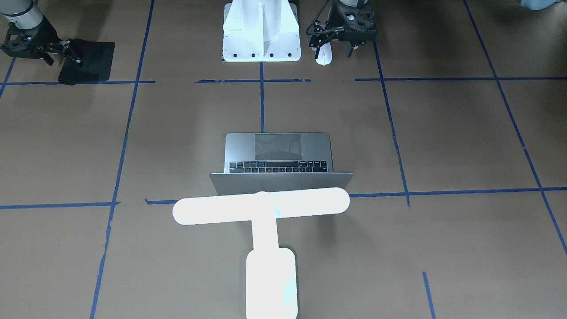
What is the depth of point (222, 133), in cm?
91.1
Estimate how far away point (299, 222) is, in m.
0.813
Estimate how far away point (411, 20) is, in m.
1.135
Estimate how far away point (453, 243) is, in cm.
80.7
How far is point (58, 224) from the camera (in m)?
0.783
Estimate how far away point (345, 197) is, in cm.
48.3
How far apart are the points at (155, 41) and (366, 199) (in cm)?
86.6
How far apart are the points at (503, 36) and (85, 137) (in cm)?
145.8
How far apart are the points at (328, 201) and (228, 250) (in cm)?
39.7
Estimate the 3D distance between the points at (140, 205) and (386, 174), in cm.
68.4
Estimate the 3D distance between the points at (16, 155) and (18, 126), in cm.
9.6
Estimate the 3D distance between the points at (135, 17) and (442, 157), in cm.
112.6
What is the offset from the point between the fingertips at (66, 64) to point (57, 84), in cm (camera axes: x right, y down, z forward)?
-3.8, 5.7, 1.4
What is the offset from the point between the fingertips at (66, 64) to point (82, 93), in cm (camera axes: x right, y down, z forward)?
4.4, 8.6, 0.8
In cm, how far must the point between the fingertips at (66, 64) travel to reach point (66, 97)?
10.3
